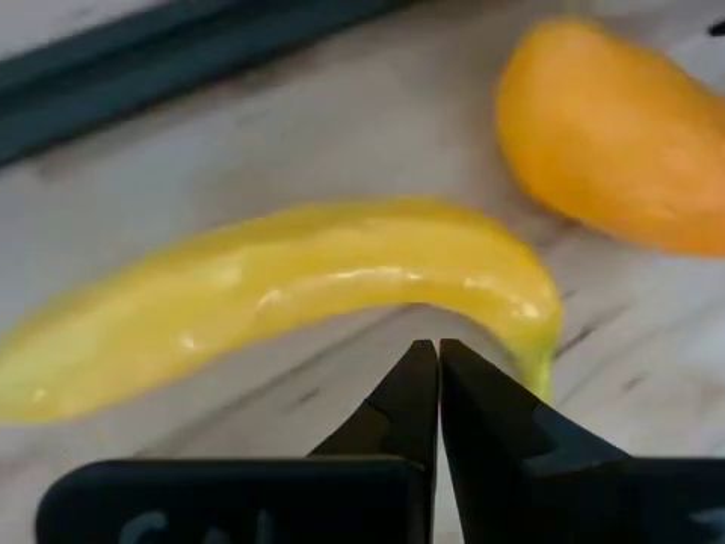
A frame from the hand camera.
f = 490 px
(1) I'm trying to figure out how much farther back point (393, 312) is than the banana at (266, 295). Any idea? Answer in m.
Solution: I'd say 0.054 m.
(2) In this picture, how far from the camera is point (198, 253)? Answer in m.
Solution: About 0.128 m.
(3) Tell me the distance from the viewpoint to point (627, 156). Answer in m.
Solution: Roughly 0.142 m from the viewpoint.
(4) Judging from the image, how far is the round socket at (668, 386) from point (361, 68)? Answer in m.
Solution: I can't spot any round socket.
